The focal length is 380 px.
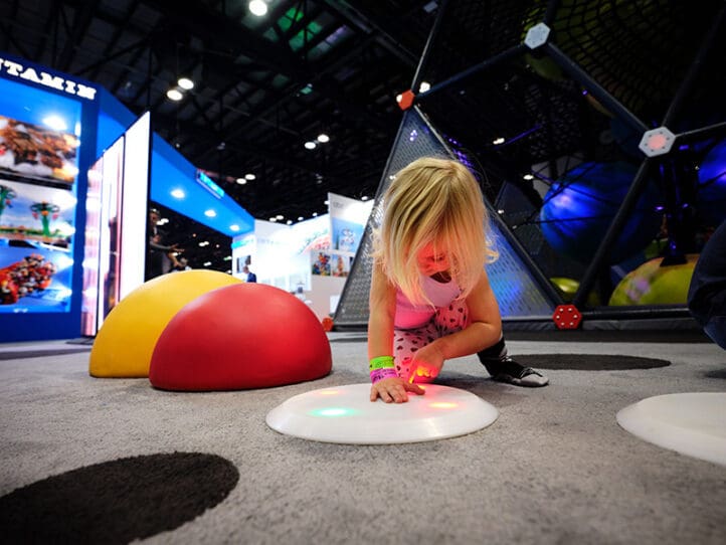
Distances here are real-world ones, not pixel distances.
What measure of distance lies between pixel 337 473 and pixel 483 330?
72 centimetres

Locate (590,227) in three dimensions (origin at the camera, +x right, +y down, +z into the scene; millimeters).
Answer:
(2210, -434, 3650)

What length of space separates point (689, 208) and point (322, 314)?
5.60 meters

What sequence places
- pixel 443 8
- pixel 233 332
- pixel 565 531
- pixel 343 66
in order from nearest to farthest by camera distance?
pixel 565 531
pixel 233 332
pixel 443 8
pixel 343 66

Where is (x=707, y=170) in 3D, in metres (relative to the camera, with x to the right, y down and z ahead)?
(2.73, -0.81, 2.98)

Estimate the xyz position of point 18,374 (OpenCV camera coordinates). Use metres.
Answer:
(-1.71, 0.51, 1.87)

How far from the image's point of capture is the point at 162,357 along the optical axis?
1.36 metres

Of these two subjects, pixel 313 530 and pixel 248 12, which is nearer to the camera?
pixel 313 530

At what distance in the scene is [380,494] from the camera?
50cm

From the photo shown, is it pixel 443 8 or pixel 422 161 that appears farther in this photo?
pixel 443 8

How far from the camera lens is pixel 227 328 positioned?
1314 mm

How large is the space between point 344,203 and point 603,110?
5.13 metres

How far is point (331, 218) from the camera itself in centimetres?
723

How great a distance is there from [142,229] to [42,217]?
83.3 inches

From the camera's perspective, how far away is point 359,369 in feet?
5.68

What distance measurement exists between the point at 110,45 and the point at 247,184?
20.6 feet

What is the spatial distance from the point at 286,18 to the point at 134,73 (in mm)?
3267

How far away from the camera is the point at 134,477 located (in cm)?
59

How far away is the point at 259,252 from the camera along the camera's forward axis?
872 cm

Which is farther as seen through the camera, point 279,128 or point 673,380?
point 279,128

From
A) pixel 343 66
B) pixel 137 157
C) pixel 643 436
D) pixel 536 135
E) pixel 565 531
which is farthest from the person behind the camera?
pixel 343 66

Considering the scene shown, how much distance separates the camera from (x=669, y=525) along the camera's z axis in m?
0.40

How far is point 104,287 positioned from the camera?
14.5ft
